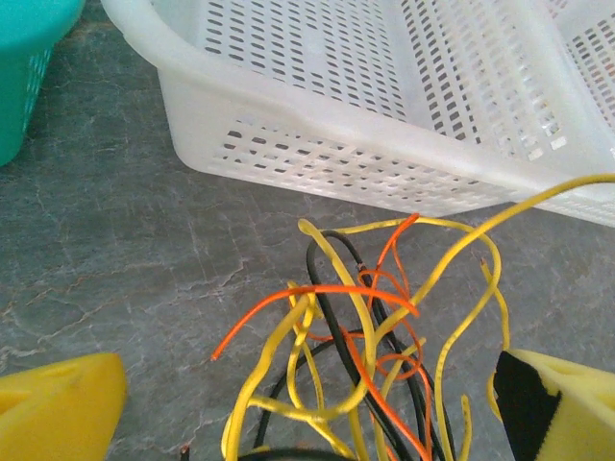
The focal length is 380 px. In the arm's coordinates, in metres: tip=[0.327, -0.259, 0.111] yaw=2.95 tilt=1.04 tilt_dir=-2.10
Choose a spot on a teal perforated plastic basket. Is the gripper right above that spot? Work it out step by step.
Teal perforated plastic basket: at (33, 24)
Spot straight below the gripper: (206, 400)
Gap right in the image ≈ -0.076 m
Gap up in the image ≈ 0.066 m
Image right, in the arm's axes = (cos(yaw), sin(yaw)) = (cos(2.95), sin(2.95)) = (-0.982, 0.190)
Image up, in the arm's axes = (-sin(yaw), cos(yaw)) = (-0.190, -0.982)
Move = gap right × image right + gap up × image up = -0.076 × (-0.982, 0.190) + 0.066 × (-0.190, -0.982) = (0.062, -0.079) m
New position = tip + move = (0.327, -0.259) + (0.062, -0.079) = (0.389, -0.338) m
Distance to move = √(0.062² + (-0.079)²) = 0.100 m
Lined up (within 0.02 m)? 0.100 ≥ 0.02, so no
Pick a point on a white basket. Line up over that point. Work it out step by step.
White basket: at (479, 72)
Spot straight below the gripper: (206, 400)
Gap right in the image ≈ 0.164 m
Gap up in the image ≈ 0.229 m
Image right, in the arm's axes = (cos(yaw), sin(yaw)) = (cos(2.95), sin(2.95)) = (-0.982, 0.190)
Image up, in the arm's axes = (-sin(yaw), cos(yaw)) = (-0.190, -0.982)
Move = gap right × image right + gap up × image up = 0.164 × (-0.982, 0.190) + 0.229 × (-0.190, -0.982) = (-0.205, -0.194) m
New position = tip + move = (0.327, -0.259) + (-0.205, -0.194) = (0.122, -0.453) m
Distance to move = √((-0.205)² + (-0.194)²) = 0.282 m
Lined up to begin with (within 0.02 m)? 0.282 ≥ 0.02, so no
